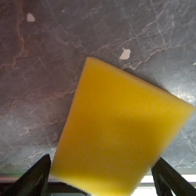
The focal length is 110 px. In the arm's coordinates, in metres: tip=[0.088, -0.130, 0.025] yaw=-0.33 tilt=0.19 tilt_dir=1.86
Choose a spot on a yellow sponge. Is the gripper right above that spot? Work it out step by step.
Yellow sponge: pixel (114, 127)
Spot straight below the gripper: (101, 142)
Gap right in the image ≈ 0.011 m
Gap up in the image ≈ 0.038 m
Image right, in the arm's axes = (cos(yaw), sin(yaw)) = (cos(-0.33), sin(-0.33)) = (0.946, -0.324)
Image up, in the arm's axes = (-sin(yaw), cos(yaw)) = (0.324, 0.946)
Move = gap right × image right + gap up × image up = 0.011 × (0.946, -0.324) + 0.038 × (0.324, 0.946) = (0.023, 0.032) m
New position = tip + move = (0.088, -0.130) + (0.023, 0.032) = (0.111, -0.098) m
Distance to move = √(0.023² + 0.032²) = 0.039 m
Lined up (within 0.02 m)? 0.039 ≥ 0.02, so no
